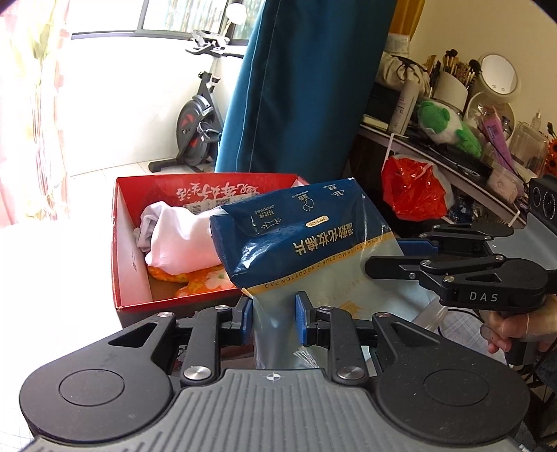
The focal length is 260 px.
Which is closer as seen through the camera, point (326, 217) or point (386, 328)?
point (386, 328)

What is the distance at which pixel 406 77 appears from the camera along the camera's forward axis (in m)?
0.526

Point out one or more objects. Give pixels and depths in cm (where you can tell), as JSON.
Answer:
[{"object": "orange floral cloth", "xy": [202, 282], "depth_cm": 30.9}, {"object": "green plush toy", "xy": [449, 129], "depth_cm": 49.8}, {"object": "teal curtain", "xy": [299, 87], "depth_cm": 45.4}, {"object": "open red box", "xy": [125, 243]}, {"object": "white cloth", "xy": [181, 240], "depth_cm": 28.6}, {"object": "exercise bike", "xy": [195, 125]}]

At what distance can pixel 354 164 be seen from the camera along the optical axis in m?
0.729

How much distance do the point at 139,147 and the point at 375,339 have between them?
210.1cm

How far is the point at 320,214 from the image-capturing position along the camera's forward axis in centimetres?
18.1

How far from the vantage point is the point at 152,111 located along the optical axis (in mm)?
1647

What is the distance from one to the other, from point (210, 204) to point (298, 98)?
276 mm

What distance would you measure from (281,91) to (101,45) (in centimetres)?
165.5

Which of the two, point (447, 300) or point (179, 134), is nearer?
point (447, 300)

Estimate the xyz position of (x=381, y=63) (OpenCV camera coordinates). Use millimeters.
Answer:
(292, -466, 552)

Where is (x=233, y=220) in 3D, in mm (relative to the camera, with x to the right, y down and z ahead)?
(-26, -9, 163)

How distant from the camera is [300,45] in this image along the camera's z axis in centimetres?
39.7

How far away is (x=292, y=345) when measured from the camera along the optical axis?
143 millimetres

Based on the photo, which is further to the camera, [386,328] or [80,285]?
[80,285]

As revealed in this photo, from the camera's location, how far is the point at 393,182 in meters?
0.483

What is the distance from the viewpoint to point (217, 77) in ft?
4.729

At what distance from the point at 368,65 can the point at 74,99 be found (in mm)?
1793
